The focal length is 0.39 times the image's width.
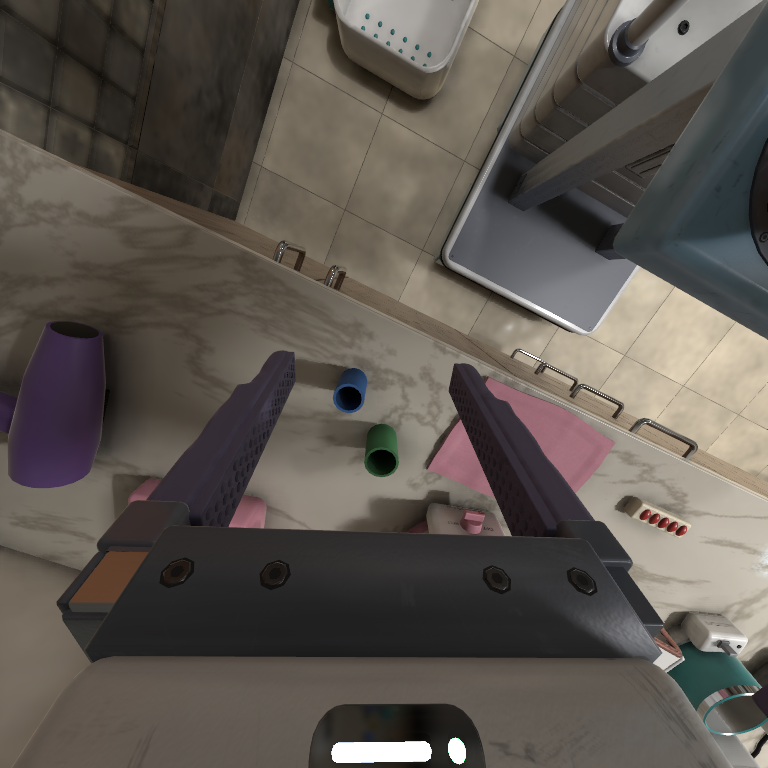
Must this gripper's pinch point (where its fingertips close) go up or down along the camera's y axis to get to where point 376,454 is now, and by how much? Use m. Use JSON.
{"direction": "down", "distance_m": 0.097}

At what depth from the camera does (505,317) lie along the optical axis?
1.224 metres

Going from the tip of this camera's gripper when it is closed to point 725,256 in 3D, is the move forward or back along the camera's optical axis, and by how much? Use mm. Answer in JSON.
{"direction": "forward", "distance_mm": 28}

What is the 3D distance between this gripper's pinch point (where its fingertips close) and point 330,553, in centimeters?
11.8

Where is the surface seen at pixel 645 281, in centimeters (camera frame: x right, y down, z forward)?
(96.1, -37.6, 118.2)

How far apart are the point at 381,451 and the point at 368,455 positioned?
0.198 ft

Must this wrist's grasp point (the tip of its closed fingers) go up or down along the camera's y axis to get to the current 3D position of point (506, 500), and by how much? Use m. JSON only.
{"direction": "down", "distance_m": 0.042}

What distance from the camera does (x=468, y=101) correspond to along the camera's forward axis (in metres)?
1.009

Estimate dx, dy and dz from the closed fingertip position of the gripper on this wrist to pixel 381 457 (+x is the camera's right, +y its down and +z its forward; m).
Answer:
(0.002, 0.100, 0.242)

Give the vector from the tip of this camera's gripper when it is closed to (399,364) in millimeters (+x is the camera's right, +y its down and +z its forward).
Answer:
(24, -18, 225)

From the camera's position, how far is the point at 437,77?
0.901 m

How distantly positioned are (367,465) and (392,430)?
62mm

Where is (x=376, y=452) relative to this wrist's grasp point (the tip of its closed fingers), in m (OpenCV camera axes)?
(-0.005, 0.095, 0.250)

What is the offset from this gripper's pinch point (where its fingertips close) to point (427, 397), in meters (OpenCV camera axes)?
(0.060, 0.023, 0.239)

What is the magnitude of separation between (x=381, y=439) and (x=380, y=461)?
0.038m

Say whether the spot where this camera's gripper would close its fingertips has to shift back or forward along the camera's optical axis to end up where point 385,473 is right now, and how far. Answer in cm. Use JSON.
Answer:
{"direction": "forward", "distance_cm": 20.7}

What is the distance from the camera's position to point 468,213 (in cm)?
91.3

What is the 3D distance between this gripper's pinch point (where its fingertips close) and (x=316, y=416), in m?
0.265

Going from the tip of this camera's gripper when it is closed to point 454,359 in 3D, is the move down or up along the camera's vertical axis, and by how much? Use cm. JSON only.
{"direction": "up", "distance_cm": 2.3}

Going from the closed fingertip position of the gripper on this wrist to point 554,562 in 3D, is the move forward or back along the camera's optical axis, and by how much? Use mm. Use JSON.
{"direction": "back", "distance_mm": 110}
